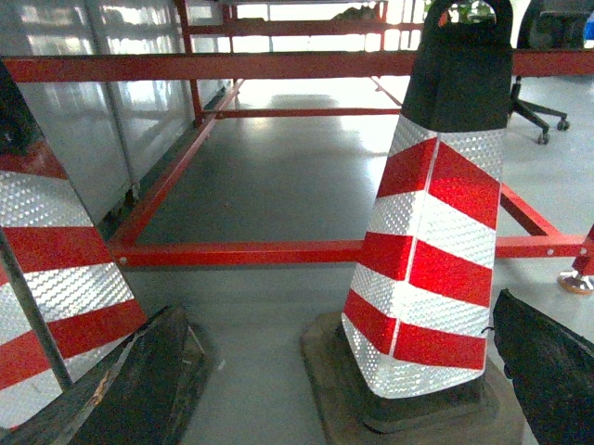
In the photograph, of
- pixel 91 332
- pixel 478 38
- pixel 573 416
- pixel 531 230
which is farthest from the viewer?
pixel 531 230

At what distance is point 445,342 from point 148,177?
4.361ft

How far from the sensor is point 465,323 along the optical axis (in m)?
0.575

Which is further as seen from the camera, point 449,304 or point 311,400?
point 311,400

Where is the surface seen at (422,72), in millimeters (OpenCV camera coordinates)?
(143, -198, 461)

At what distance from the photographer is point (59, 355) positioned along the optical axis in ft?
1.544

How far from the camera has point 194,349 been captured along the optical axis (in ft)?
2.449

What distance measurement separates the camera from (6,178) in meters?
0.382

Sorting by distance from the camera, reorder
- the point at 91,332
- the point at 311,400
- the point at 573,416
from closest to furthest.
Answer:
the point at 573,416 < the point at 91,332 < the point at 311,400

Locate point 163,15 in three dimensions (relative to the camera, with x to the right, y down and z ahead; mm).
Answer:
(-628, -958, 1637)

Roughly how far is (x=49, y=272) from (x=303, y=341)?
0.505 m

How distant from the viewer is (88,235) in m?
0.469

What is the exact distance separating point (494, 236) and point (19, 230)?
1.924 ft

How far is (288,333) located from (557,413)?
0.806 metres

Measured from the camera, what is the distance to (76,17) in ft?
3.235

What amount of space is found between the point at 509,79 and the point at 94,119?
1.087 metres

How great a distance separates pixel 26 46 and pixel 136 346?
41.05 inches

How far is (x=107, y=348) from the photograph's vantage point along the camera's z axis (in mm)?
526

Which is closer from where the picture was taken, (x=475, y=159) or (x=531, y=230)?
(x=475, y=159)

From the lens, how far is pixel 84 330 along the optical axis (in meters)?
0.493

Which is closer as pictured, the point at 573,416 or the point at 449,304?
the point at 573,416

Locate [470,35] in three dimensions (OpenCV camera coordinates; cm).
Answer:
(18.5, -22.4, 42.3)

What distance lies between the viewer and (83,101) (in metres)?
1.041
